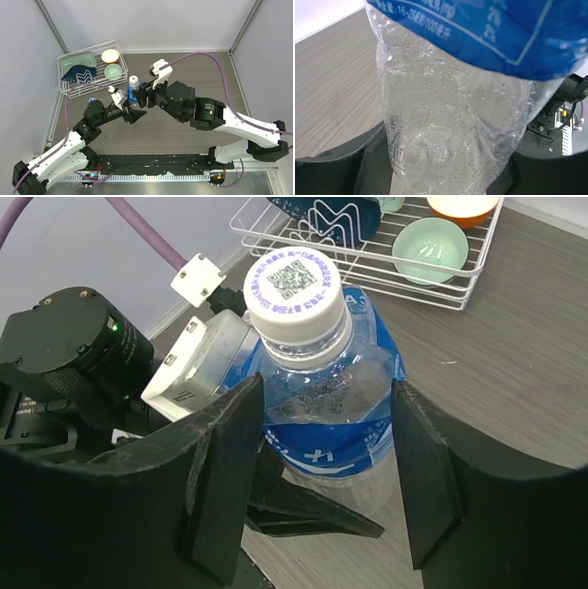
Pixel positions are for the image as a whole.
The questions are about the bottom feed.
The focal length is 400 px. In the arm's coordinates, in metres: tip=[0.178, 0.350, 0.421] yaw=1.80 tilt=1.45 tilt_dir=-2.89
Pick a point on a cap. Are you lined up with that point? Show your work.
Cap: at (292, 290)
Going straight down, the gripper lands at: (323, 389)
Gap right in the image: about 0.000 m
Gap up in the image: about 0.009 m
Image right, in the arm's axes = (cos(yaw), sin(yaw)) = (cos(1.80), sin(1.80)) = (-0.227, 0.974)
Image up, in the arm's axes = (-sin(yaw), cos(yaw)) = (-0.974, -0.227)
Move = gap right * image right + gap up * image up = 0.000 * (-0.227, 0.974) + 0.009 * (-0.974, -0.227) = (-0.009, -0.002) m
Target = tip + move = (0.178, 0.350) + (-0.009, -0.002) = (0.169, 0.348) m
Length of the move = sqrt((-0.009)^2 + (-0.002)^2) = 0.009 m
Lined up (within 0.02 m)? 0.009 < 0.02, so yes
